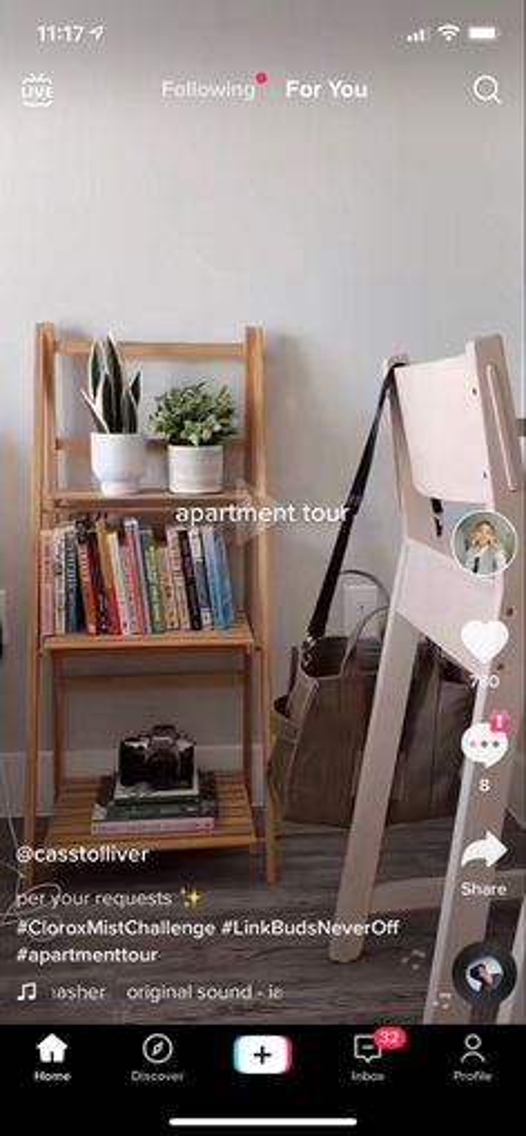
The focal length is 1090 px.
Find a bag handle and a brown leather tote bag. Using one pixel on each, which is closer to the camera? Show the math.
Bag handle: at (353, 513), depth ≈ 188.5 cm
Brown leather tote bag: at (346, 707), depth ≈ 225.7 cm
Comparison: 188.5 < 225.7
Answer: bag handle
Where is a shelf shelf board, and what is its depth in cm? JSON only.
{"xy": [154, 640], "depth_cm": 200.9}
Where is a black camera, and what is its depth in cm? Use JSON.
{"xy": [157, 758], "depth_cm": 200.1}
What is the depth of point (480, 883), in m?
1.82
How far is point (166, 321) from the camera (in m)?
1.80
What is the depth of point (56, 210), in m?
1.72
